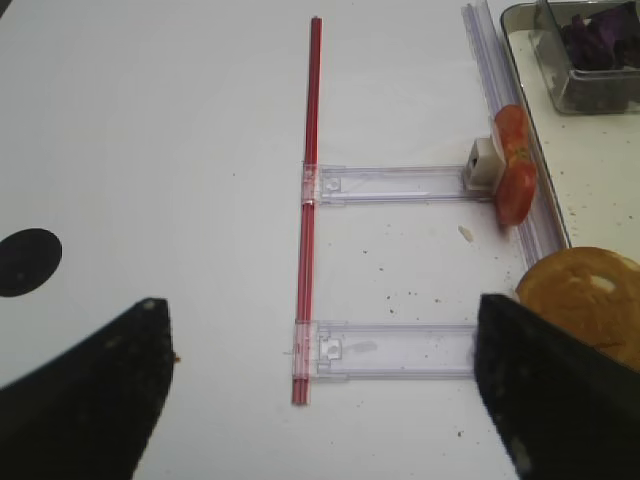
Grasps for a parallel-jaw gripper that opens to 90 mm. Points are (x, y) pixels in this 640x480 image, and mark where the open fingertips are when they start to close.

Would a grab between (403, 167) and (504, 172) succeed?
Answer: No

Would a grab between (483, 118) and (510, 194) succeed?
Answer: No

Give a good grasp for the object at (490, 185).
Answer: [[456, 168], [539, 176]]

